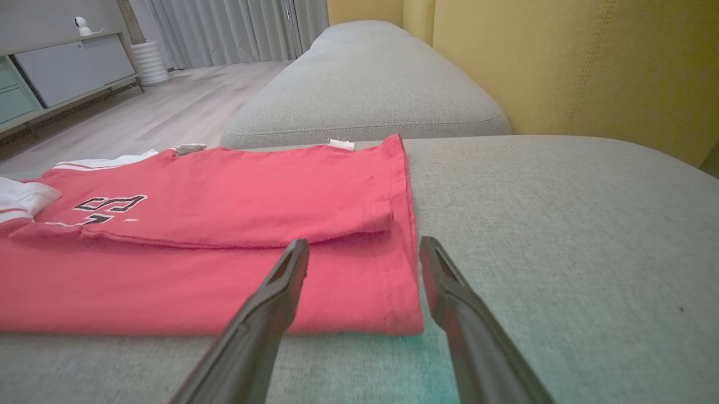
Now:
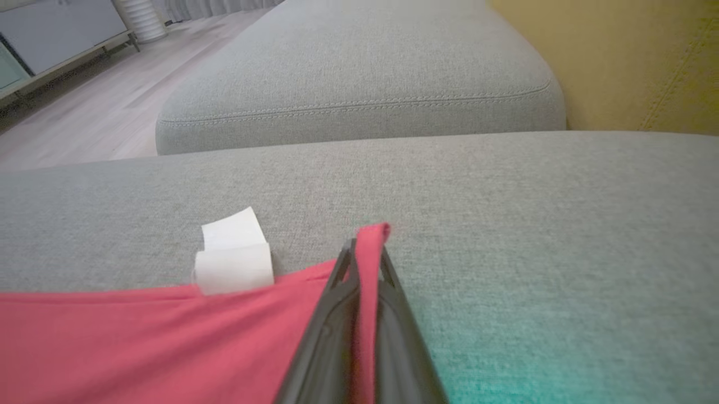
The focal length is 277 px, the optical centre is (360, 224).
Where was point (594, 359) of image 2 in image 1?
[505, 188]
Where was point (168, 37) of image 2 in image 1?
[171, 82]
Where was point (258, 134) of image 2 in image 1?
[306, 144]
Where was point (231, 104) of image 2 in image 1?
[286, 124]
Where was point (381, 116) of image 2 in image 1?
[392, 133]
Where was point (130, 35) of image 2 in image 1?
[137, 78]
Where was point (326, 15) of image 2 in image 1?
[342, 70]
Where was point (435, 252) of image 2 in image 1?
[441, 167]
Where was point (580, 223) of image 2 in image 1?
[504, 159]
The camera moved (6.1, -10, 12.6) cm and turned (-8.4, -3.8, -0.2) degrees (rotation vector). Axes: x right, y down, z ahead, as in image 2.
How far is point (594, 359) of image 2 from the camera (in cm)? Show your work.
Match in image 1: (505, 188)
Lens distortion: too large to triangulate
Depth ≈ 7.9 cm
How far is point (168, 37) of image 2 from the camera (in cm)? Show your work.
Match in image 1: (171, 82)
Lens distortion: too large to triangulate
Depth ≈ 243.3 cm
